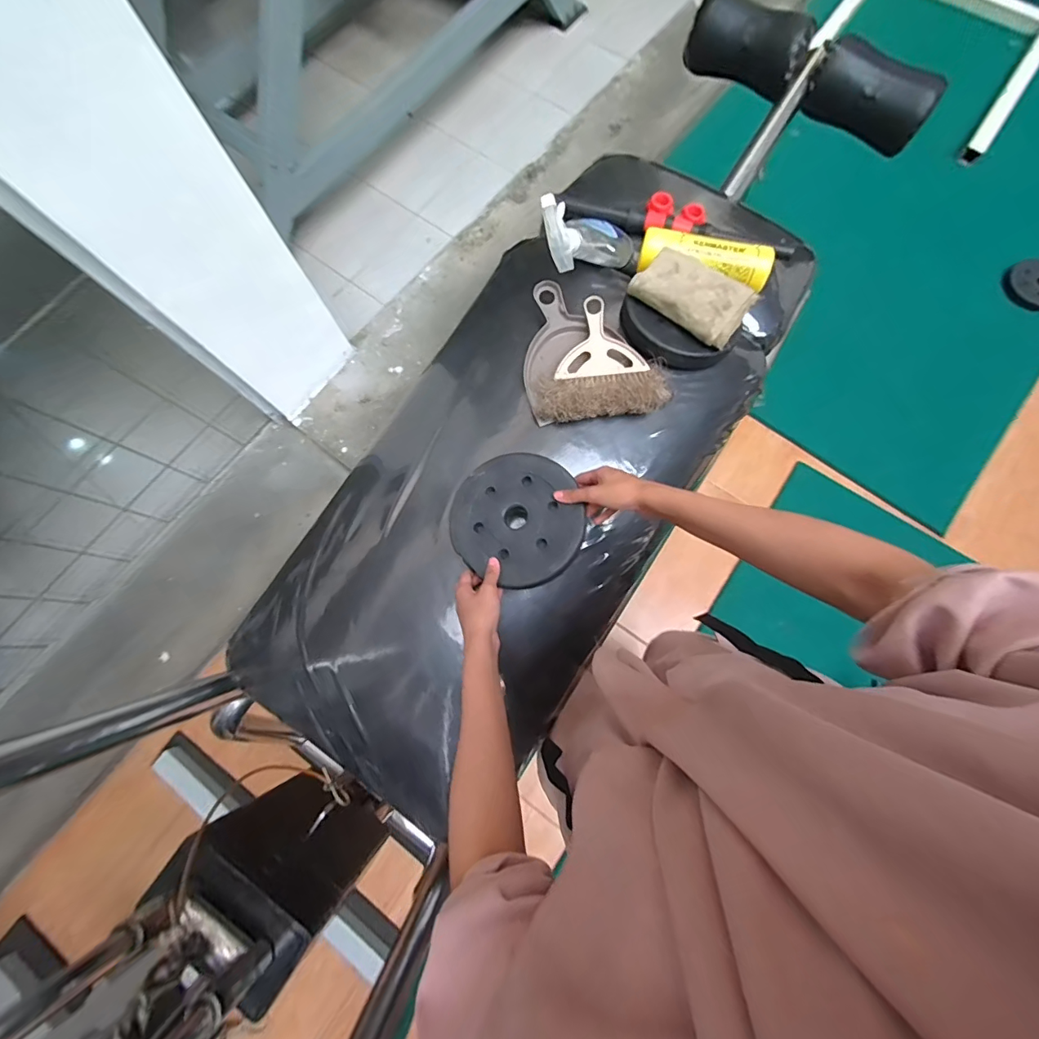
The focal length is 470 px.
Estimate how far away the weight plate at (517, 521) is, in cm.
59.3
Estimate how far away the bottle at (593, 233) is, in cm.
71.7
